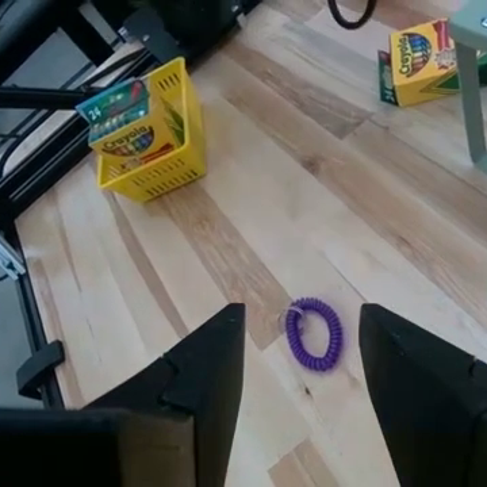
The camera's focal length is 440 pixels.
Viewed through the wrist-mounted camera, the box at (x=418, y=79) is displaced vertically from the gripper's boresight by 58 mm up.
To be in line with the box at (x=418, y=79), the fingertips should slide 125 mm to the right.
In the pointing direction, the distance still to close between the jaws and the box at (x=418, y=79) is 311 mm.
